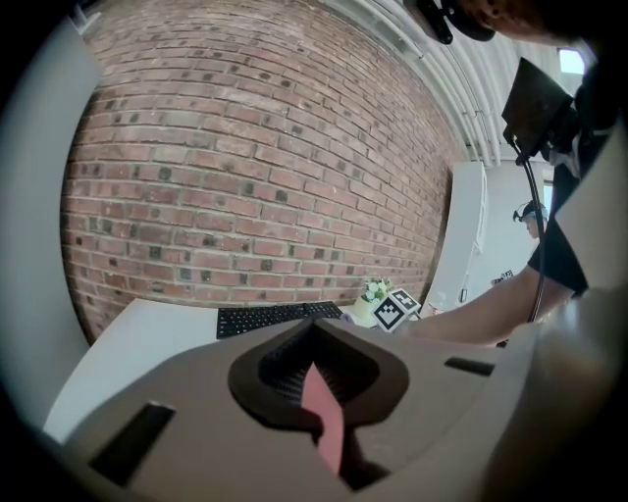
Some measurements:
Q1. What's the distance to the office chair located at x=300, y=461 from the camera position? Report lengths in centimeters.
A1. I can't tell, because I don't see any office chair.

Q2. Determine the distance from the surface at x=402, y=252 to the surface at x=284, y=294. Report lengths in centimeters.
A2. About 74.8 cm.

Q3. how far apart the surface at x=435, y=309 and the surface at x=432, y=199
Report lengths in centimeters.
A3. About 83.9 cm.

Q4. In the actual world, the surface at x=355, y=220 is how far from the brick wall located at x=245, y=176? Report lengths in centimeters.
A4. About 45.1 cm.

